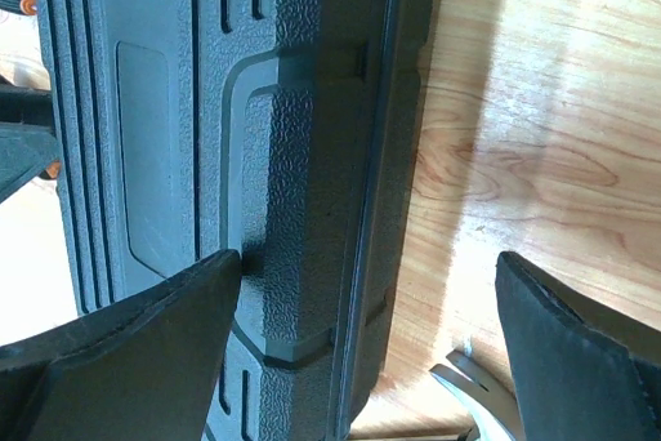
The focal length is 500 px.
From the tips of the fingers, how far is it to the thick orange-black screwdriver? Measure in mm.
327 mm

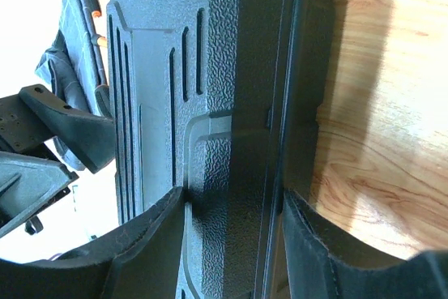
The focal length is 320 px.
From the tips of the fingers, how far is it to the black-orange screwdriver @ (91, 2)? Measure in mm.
418 mm

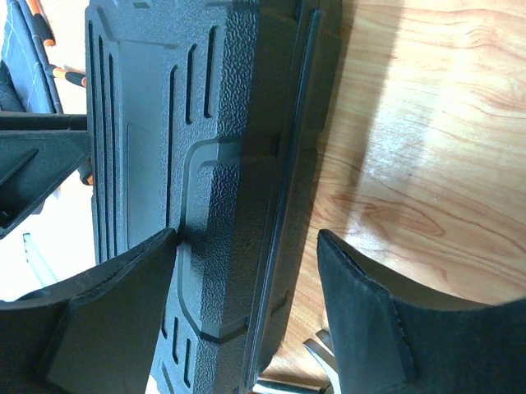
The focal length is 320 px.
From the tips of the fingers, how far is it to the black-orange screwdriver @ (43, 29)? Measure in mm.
434 mm

